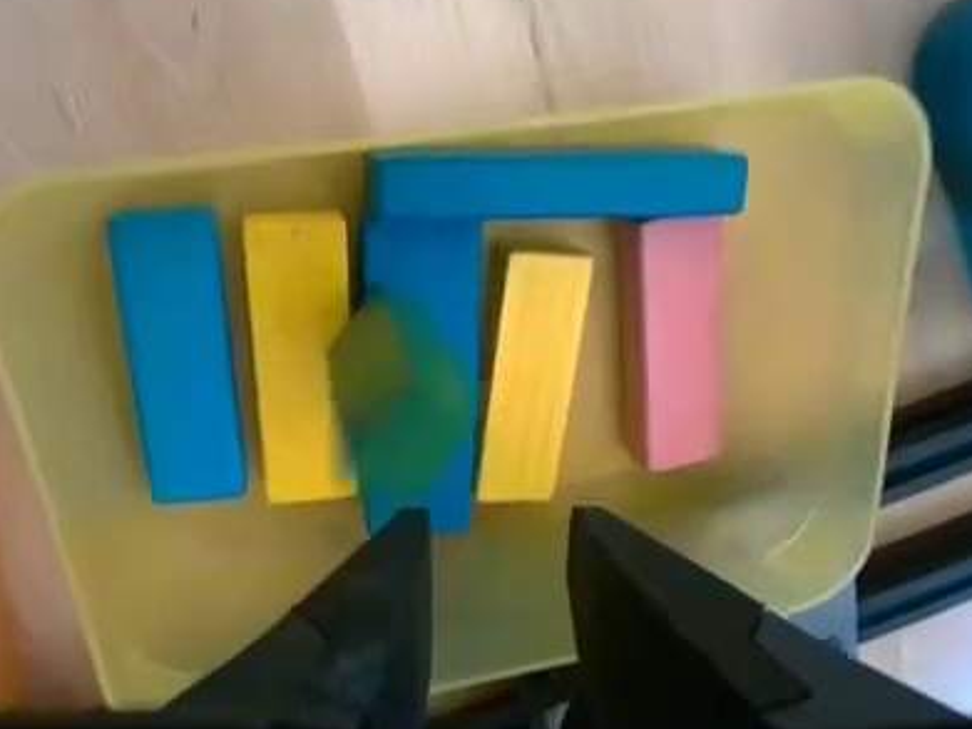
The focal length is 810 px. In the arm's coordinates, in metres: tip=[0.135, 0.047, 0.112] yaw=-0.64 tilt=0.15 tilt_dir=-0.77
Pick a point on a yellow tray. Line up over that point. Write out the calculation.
Yellow tray: at (804, 501)
Going straight down, the gripper lands at: (416, 345)
Error right in the picture ≈ 0.104 m
Error up in the picture ≈ -0.046 m
Picture right, in the arm's axes = (cos(yaw), sin(yaw)) = (cos(-0.64), sin(-0.64)) = (0.802, -0.597)
Picture up, in the arm's axes = (-sin(yaw), cos(yaw)) = (0.597, 0.802)
Move = error right × picture right + error up × picture up = 0.104 × (0.802, -0.597) + (-0.046) × (0.597, 0.802) = (0.056, -0.099) m
New position = tip + move = (0.135, 0.047) + (0.056, -0.099) = (0.191, -0.052) m
Length of the move = √(0.056² + (-0.099)²) = 0.114 m
Lined up before the move (within 0.02 m)? 0.114 ≥ 0.02, so no
